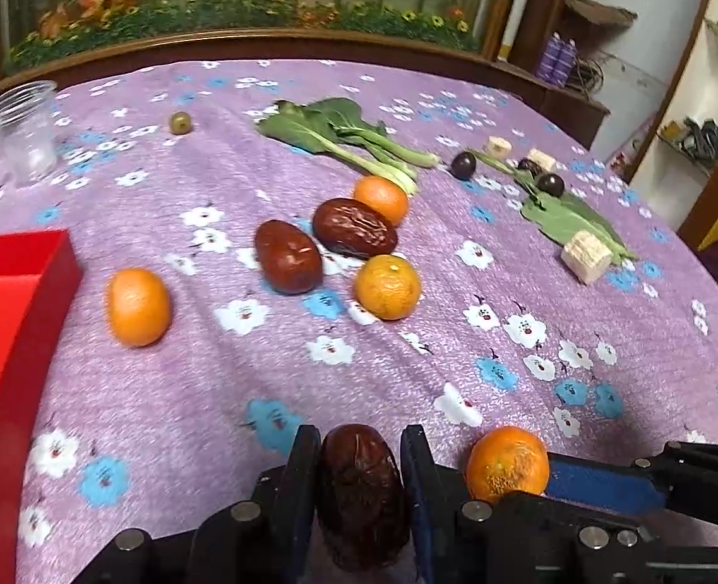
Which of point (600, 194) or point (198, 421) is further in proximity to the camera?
point (600, 194)

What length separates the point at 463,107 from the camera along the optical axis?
1.766ft

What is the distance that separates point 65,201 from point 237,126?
0.590 ft

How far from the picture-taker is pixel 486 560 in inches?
2.26

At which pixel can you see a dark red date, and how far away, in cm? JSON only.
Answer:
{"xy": [361, 494], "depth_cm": 9.2}

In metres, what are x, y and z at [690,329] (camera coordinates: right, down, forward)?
(0.300, 0.023, 0.255)

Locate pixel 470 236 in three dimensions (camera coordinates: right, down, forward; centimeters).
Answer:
(7.9, -4.1, 26.8)

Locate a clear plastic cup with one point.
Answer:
(23, 131)

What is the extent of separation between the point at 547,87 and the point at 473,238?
139.6 cm

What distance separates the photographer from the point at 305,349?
177mm

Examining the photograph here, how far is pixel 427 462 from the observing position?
95 mm

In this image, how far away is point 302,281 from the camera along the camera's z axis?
0.629 feet

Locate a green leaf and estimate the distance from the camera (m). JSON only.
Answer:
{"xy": [571, 219], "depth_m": 0.307}

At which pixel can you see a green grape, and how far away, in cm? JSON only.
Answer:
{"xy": [181, 122], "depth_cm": 32.2}

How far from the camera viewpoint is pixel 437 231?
260 millimetres

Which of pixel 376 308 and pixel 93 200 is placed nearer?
pixel 376 308

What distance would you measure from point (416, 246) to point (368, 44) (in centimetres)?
119.4

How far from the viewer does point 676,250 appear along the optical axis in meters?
0.355

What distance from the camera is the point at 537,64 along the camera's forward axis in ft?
4.181

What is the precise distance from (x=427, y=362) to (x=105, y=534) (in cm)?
15.5
